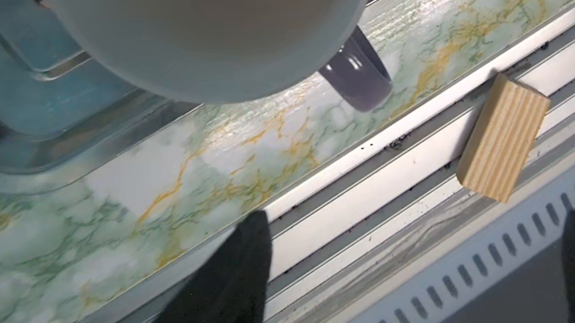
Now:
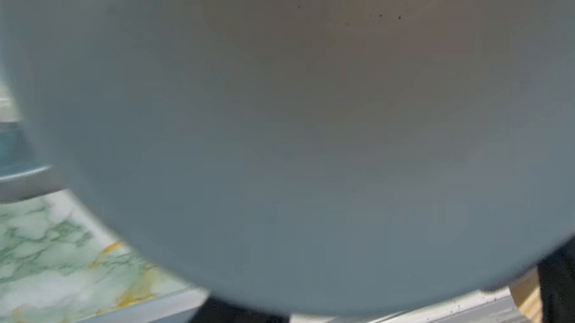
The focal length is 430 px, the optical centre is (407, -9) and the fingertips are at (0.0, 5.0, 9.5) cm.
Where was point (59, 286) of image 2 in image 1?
[111, 260]
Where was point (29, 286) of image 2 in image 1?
[89, 265]
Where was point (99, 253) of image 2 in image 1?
[135, 223]
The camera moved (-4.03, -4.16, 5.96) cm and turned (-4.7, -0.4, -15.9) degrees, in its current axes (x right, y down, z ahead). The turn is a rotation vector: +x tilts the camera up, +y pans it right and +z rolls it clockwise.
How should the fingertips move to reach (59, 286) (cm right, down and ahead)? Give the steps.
Match in image 1: (111, 260)
Lens distortion: small
Without the rotation = (111, 260) rotated by (4.7, 0.4, 15.9) degrees = (72, 127)
Disparity in y = 127 - 286 = -159 px
Pixels from centre = 127 - (-9) = 136 px
Depth = (focal length * move down - pixels from centre * move ahead) / disparity = (430 * (-4.16) - 136 * 5.96) / (-159) = (-1788.8 - 810.56) / (-159) = -2599.36 / (-159) = 16.3 cm
Right of the camera ≈ -13.2 cm
Down from the camera ≈ 10.5 cm
From the fingertips = (right, down, depth) - fingertips = (-13.2, 10.5, 16.3) - (0.0, 5.0, 9.5) = (-13.2, 5.5, 6.8) cm
If I closed now, would that point be between the fingertips? no
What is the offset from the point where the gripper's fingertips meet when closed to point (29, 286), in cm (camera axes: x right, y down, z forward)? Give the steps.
Match in image 1: (89, 265)
Lens distortion: small
Without the rotation = (89, 265) rotated by (4.7, 0.4, 15.9) degrees = (50, 126)
Disparity in y = 126 - 286 = -160 px
Pixels from centre = 126 - (-9) = 135 px
Depth = (focal length * move down - pixels from centre * move ahead) / disparity = (430 * (-4.16) - 135 * 5.96) / (-160) = (-1788.8 - 804.6) / (-160) = -2593.4 / (-160) = 16.2 cm
Right of the camera ≈ -14.3 cm
Down from the camera ≈ 10.5 cm
From the fingertips = (right, down, depth) - fingertips = (-14.3, 10.5, 16.2) - (0.0, 5.0, 9.5) = (-14.3, 5.5, 6.7) cm
If I closed now, would that point be between the fingertips? no
